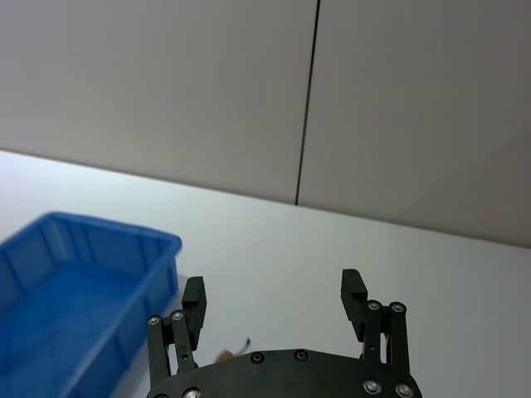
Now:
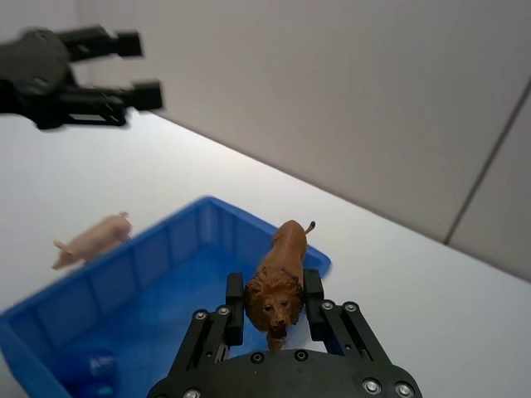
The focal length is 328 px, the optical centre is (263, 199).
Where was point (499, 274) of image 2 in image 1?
[335, 216]
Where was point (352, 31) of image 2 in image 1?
[165, 34]
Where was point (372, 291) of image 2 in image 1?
[235, 258]
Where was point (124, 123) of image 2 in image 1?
out of view
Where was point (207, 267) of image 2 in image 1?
[66, 283]
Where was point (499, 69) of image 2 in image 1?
[285, 52]
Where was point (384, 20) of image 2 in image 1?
[189, 21]
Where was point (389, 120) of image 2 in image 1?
[219, 108]
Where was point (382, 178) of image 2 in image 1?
[229, 161]
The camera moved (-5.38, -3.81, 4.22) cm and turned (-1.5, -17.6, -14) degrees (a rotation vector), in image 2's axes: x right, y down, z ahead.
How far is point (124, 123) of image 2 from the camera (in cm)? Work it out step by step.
In image 1: out of view, so can't triangulate
Depth by eye ≈ 20.4 cm
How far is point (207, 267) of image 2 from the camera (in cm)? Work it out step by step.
In image 1: (66, 283)
Lens distortion: small
Corrected for the turn = (66, 283) rotated by (1.5, 17.6, 14) degrees = (174, 232)
Parallax in y = 232 − 267 = -35 px
Pixels from centre = 232 − 199 = 33 px
Depth = (focal length × move down − pixels from centre × move ahead) / parallax = (328 × (-3.81) − 33 × 4.22) / (-35) = (-1249.68 − 139.26) / (-35) = -1388.94 / (-35) = 39.7 cm
